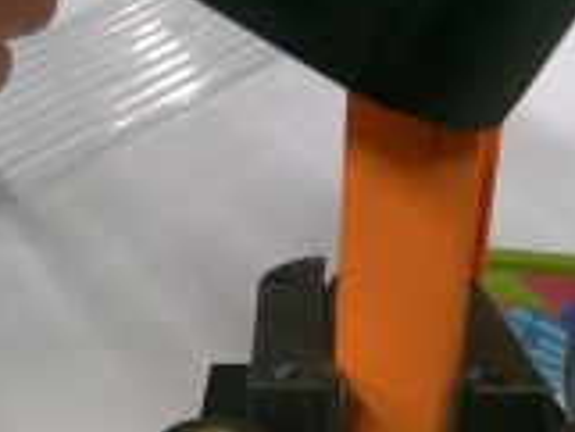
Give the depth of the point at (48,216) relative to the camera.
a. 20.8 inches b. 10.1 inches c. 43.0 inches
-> b
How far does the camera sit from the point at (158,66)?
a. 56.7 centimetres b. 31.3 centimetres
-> b
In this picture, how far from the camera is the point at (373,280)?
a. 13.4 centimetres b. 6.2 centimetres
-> b
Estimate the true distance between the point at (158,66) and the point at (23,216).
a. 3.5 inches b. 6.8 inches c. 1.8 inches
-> a
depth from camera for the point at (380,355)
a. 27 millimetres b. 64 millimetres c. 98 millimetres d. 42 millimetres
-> b
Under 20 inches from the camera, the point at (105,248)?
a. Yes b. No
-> a
